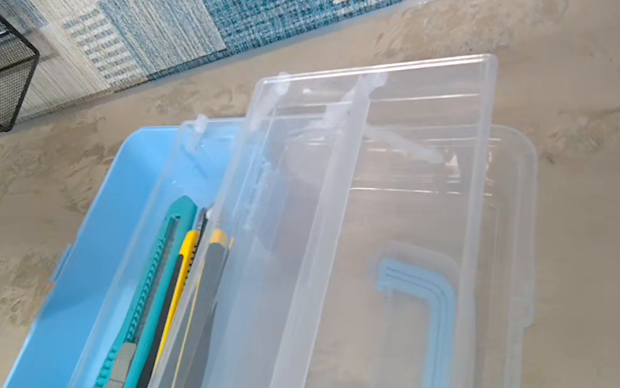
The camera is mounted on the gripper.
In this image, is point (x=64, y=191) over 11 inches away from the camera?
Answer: yes
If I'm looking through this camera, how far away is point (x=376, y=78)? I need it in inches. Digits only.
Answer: 9.3
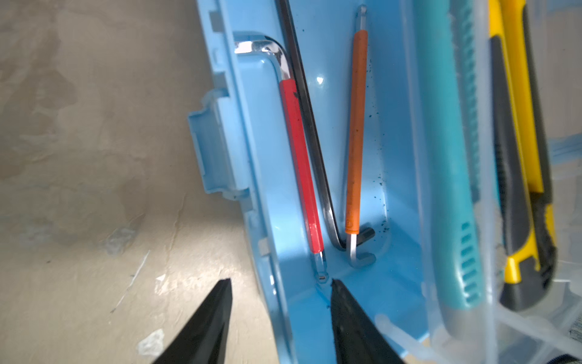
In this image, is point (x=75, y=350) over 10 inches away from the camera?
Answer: no
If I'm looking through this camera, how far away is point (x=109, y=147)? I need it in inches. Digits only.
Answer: 4.7
